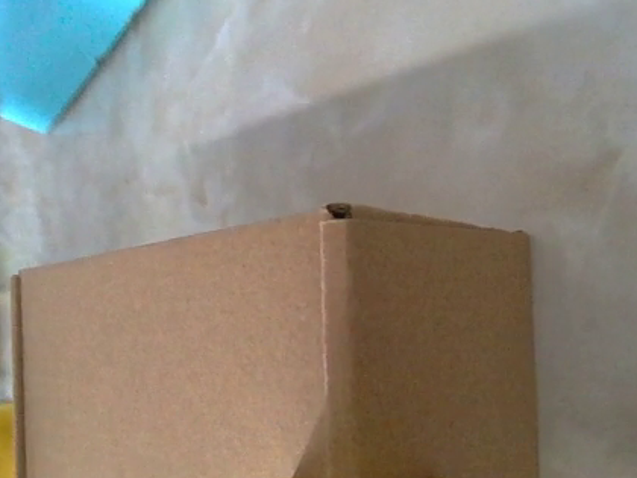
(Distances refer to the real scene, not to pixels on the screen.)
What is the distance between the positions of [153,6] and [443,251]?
0.712 feet

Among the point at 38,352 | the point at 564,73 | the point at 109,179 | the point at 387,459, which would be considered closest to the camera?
the point at 387,459

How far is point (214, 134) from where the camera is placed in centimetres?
22.1

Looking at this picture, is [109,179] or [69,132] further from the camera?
[69,132]

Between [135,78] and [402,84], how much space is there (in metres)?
0.175

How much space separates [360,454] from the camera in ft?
0.260

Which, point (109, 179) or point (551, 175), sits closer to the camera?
point (551, 175)

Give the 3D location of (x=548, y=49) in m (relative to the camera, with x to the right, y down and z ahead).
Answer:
(0.044, -0.036, 0.113)

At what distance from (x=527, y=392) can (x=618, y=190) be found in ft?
0.132

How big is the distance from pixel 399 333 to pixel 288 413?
21 mm

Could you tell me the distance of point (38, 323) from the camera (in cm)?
17.8

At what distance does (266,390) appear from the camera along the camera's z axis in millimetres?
94

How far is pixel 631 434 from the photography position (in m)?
0.096

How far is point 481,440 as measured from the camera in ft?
0.320

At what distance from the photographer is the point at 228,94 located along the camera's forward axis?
21.3 cm

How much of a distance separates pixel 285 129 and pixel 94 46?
16.1 centimetres

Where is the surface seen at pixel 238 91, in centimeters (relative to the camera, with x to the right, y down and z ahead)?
(-2.6, -4.9, 20.7)

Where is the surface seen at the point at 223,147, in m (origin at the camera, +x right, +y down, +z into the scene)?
(-0.033, -0.031, 0.214)

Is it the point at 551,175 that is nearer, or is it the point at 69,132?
the point at 551,175

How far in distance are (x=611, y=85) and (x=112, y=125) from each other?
0.837 ft

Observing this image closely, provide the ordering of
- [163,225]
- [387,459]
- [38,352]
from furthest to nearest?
[163,225], [38,352], [387,459]

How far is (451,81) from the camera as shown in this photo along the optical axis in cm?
13.2

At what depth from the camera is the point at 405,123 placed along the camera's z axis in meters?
0.143
